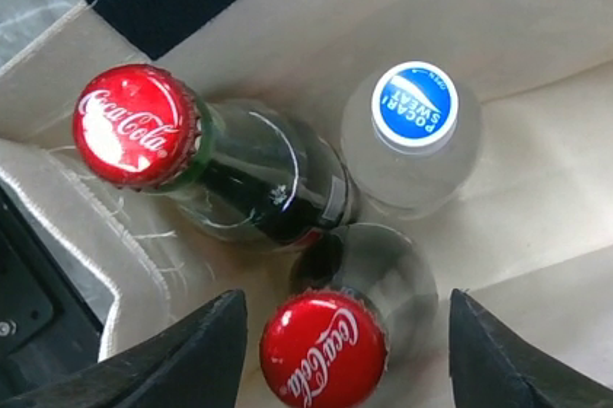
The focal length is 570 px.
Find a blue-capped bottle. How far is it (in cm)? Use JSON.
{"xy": [409, 126], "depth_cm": 19.4}
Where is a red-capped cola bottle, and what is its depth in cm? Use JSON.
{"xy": [245, 169], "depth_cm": 17.9}
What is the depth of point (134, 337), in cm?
15.9
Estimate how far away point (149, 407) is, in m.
0.085
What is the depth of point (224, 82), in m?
0.210
